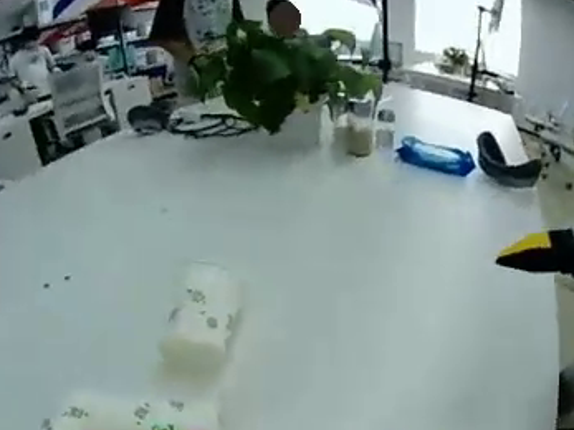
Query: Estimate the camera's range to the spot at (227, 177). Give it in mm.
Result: around 658 mm
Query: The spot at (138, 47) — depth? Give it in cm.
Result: around 462 cm
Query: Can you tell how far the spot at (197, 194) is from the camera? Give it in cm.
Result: around 60 cm
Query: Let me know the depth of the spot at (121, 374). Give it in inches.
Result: around 11 in
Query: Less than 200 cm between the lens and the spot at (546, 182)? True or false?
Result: false
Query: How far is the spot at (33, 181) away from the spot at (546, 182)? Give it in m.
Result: around 4.02 m
